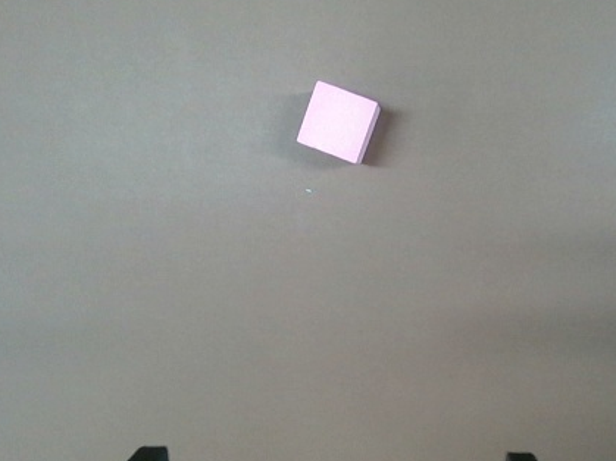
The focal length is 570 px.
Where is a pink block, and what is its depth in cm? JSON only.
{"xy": [341, 119], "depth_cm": 52.8}
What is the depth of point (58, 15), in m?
0.591
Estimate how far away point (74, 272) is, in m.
0.633
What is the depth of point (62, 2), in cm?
58.8
